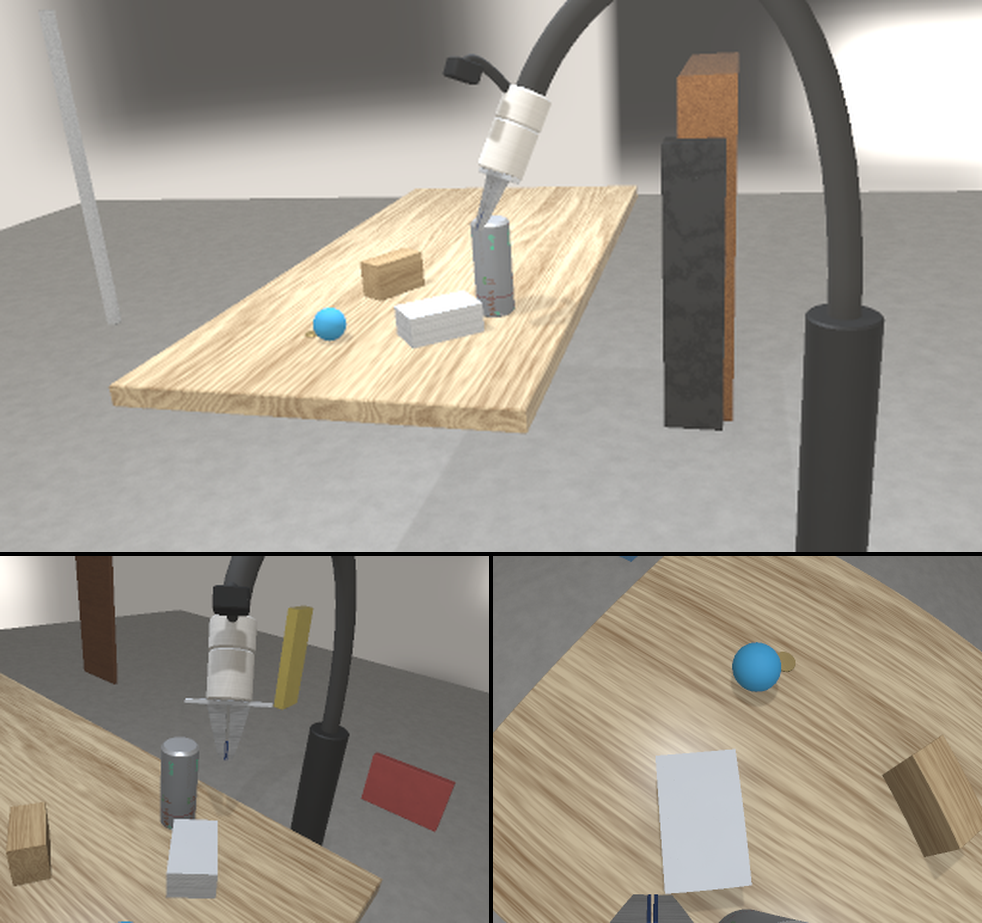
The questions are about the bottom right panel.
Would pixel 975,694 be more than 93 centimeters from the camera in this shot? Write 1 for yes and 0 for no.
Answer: 0
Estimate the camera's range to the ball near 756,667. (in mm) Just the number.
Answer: 334
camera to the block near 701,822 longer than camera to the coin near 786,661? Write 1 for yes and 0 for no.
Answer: 0
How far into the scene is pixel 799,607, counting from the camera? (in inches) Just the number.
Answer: 16.5
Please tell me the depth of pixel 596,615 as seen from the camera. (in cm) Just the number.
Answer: 137.8
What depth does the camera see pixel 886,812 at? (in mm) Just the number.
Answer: 348
